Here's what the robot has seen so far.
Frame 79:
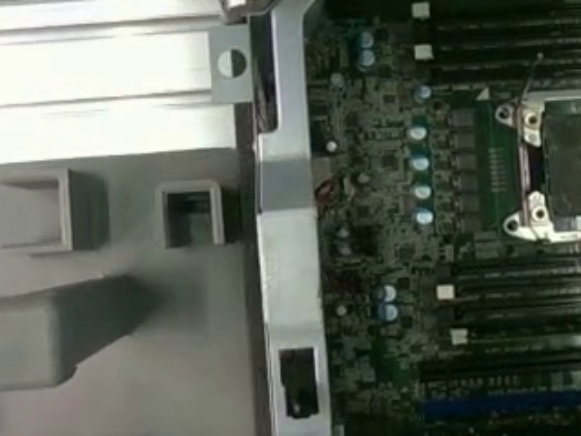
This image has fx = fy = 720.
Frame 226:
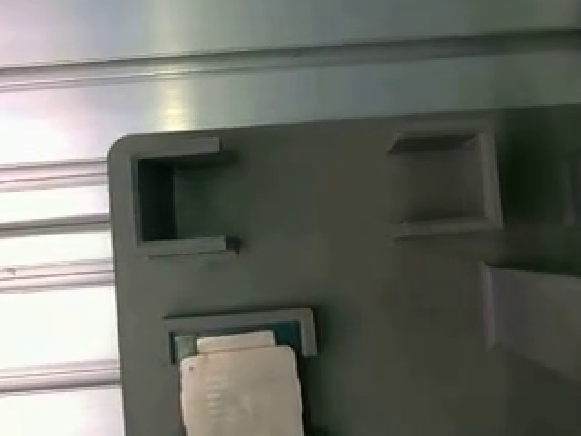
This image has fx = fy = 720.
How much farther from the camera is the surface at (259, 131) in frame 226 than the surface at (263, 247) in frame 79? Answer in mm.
75mm
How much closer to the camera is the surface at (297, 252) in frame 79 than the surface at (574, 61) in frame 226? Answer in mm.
80mm
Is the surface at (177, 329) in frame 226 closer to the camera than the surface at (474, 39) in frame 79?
yes
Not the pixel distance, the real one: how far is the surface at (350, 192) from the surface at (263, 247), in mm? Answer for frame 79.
about 157mm
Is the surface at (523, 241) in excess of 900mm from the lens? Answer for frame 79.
no
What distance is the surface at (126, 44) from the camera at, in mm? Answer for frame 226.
about 289mm
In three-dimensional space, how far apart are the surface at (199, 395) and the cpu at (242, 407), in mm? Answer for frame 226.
about 17mm
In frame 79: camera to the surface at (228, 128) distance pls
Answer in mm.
about 376mm
